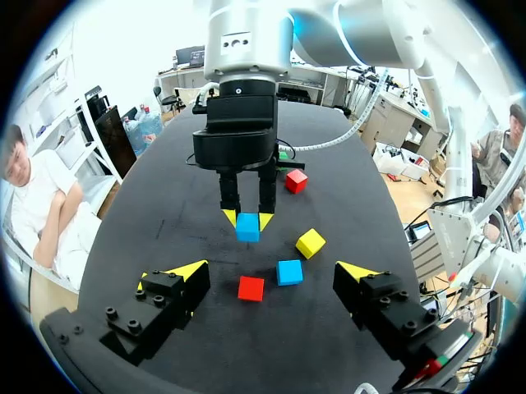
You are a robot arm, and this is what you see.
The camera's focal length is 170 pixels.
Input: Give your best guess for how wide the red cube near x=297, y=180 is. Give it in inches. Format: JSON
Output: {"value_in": 1.7}
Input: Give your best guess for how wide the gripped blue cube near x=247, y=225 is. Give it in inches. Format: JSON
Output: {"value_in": 1.2}
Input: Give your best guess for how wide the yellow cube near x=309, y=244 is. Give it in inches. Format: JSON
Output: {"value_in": 1.6}
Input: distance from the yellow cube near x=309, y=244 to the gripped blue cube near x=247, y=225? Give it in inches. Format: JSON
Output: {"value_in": 3.7}
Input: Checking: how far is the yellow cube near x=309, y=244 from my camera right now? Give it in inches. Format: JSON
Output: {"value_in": 9.6}
